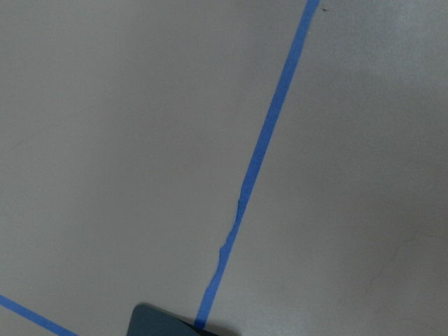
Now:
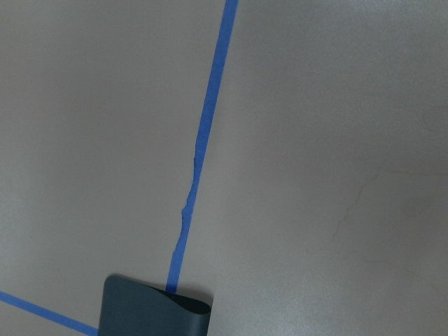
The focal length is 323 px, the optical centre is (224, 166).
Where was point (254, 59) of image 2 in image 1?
[306, 116]
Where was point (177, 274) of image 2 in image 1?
[207, 310]
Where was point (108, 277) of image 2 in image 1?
[137, 305]
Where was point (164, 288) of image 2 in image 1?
[192, 323]
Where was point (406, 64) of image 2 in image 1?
out of view
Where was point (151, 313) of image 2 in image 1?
out of view
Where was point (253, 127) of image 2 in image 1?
[299, 178]
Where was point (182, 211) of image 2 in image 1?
[220, 249]
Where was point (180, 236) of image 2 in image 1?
[216, 273]
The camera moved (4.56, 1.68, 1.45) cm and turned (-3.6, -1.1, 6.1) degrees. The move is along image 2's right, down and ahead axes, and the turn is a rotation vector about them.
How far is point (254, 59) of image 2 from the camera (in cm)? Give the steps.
Same point in image 1: (306, 116)
Lens distortion: small
Corrected for the turn = (306, 116) rotated by (3.6, 1.1, -6.1) degrees = (307, 86)
Shift in x = 307 - 254 = 53 px
Pixels from centre = 307 - 224 = 83 px
Depth = (focal length * move right - pixels from centre * move ahead) / shift = (323 * 4.56 - 83 * 1.45) / 53 = (1472.88 - 120.35) / 53 = 1352.53 / 53 = 25.5 cm
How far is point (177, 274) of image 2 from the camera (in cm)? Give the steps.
Same point in image 1: (207, 310)
Lens distortion: small
Corrected for the turn = (207, 310) rotated by (3.6, 1.1, -6.1) degrees = (227, 287)
Shift in x = 227 - 177 = 50 px
Pixels from centre = 227 - 224 = 3 px
Depth = (focal length * move right - pixels from centre * move ahead) / shift = (323 * 4.56 - 3 * 1.45) / 50 = (1472.88 - 4.35) / 50 = 1468.53 / 50 = 29.4 cm
